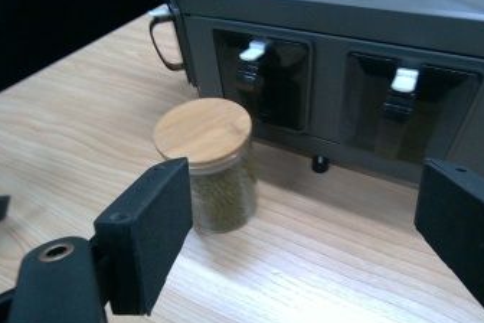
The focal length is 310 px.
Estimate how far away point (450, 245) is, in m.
0.084
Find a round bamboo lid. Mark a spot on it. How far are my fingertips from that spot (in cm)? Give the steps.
Where the fingertips would meet: pixel (300, 176), depth ≈ 11.2 cm
Round bamboo lid: pixel (203, 131), depth ≈ 21.3 cm
Forward = object depth - fingertip depth = 21.3 - 11.2 = 10.1 cm
Right of the fingertips ≈ -5.8 cm
Down from the fingertips ≈ -2.4 cm
Total distance = sqrt(forward^2 + right^2 + down^2) = sqrt(10.1^2 + (-5.8)^2 + (-2.4)^2) = 11.9 cm
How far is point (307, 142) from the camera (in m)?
0.281
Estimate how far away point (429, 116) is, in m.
0.210
